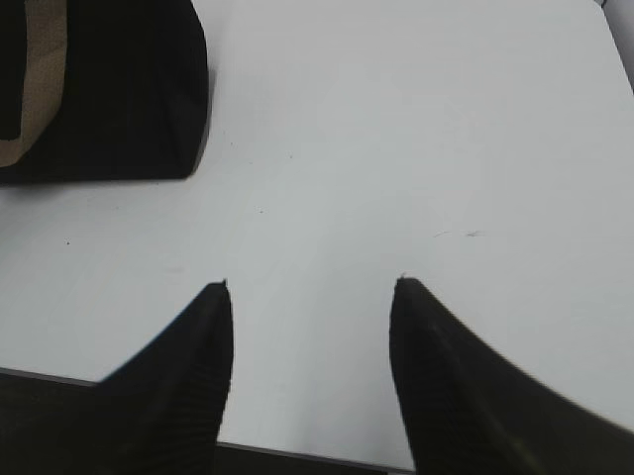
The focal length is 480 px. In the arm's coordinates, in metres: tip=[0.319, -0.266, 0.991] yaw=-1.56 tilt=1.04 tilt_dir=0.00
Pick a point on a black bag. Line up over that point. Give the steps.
Black bag: pixel (126, 59)
Spot straight below the gripper: (304, 463)
Offset right in the image: about -0.122 m
Offset up in the image: about 0.240 m
Image right, in the arm's axes = (cos(yaw), sin(yaw)) = (cos(-1.56), sin(-1.56)) = (0.011, -1.000)
Image up, in the arm's axes = (-sin(yaw), cos(yaw)) = (1.000, 0.011)
Move = offset right * image right + offset up * image up = -0.122 * (0.011, -1.000) + 0.240 * (1.000, 0.011) = (0.239, 0.125) m
Goal = tip + move = (0.319, -0.266) + (0.239, 0.125) = (0.558, -0.141) m
Length of the move = sqrt(0.239^2 + 0.125^2) = 0.270 m
Lined up before the move (within 0.02 m)? 0.270 >= 0.02, so no
